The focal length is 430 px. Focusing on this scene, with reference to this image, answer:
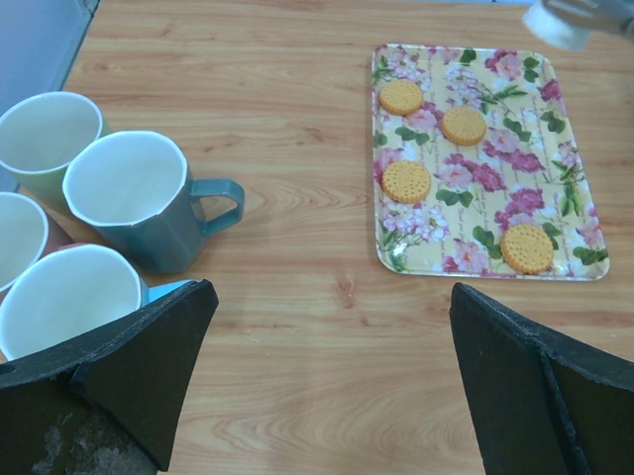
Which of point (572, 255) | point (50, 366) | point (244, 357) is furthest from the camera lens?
point (572, 255)

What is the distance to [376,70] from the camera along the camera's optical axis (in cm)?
50.1

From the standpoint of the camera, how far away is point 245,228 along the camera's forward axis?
0.41 meters

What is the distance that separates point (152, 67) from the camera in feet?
1.66

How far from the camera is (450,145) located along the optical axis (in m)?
0.45

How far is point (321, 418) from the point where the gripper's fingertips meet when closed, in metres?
0.22

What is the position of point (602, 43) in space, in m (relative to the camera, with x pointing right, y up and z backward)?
(0.369, 0.252, -0.537)

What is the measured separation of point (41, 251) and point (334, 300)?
221 millimetres

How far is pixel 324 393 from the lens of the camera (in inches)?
13.35

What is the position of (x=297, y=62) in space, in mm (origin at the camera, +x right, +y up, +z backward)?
(-23, 209, -512)

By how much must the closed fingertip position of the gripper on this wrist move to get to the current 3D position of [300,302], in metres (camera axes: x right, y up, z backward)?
(-0.017, -0.038, -0.225)

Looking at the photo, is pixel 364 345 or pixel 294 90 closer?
pixel 364 345

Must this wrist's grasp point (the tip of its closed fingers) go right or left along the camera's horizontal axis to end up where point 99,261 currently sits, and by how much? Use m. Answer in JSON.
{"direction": "left", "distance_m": 0.144}

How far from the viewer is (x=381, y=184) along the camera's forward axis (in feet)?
1.38

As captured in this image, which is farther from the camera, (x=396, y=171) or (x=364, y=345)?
(x=396, y=171)

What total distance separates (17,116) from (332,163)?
27.3cm

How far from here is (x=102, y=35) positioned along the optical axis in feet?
1.74

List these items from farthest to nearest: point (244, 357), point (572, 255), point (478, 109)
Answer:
point (478, 109)
point (572, 255)
point (244, 357)

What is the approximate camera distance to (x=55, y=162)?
38.0cm

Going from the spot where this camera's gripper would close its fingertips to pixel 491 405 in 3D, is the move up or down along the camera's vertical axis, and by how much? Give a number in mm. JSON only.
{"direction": "down", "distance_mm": 25}

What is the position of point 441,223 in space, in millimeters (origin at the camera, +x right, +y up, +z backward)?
(120, 14, -407)

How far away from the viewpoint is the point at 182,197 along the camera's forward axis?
30.2 cm

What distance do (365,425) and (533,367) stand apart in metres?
0.27

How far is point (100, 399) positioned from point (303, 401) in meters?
0.28

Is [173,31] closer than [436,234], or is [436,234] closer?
[436,234]

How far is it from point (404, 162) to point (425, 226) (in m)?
0.07

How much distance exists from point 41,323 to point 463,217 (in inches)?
13.93
